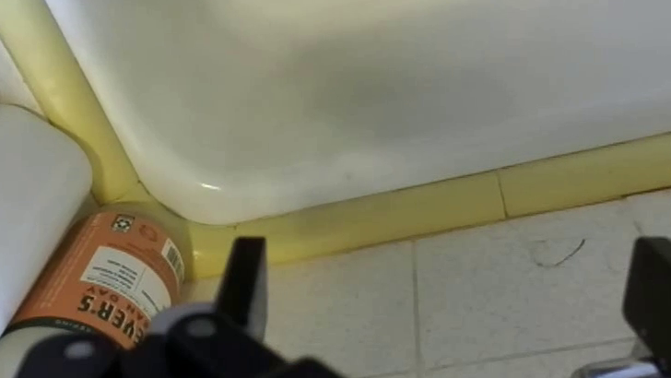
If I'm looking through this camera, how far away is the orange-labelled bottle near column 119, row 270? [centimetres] roughly 31.7 cm
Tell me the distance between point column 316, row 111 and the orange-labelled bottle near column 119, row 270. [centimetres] roughly 16.6 cm
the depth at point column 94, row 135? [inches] roughly 14.0 in
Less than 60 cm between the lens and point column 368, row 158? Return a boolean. true
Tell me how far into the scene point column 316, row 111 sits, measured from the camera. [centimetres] roughly 42.6 cm
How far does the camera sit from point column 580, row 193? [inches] roughly 13.7 in
